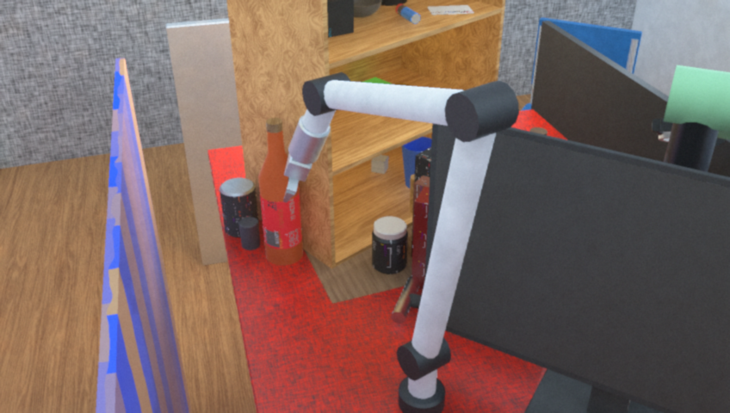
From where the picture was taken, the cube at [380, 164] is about 1.73 metres away.
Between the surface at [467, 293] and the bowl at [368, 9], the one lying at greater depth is the bowl at [368, 9].
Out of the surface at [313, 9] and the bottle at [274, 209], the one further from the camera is the bottle at [274, 209].
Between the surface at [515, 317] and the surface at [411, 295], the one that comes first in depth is the surface at [515, 317].
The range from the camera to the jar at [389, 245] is 1.38 metres.
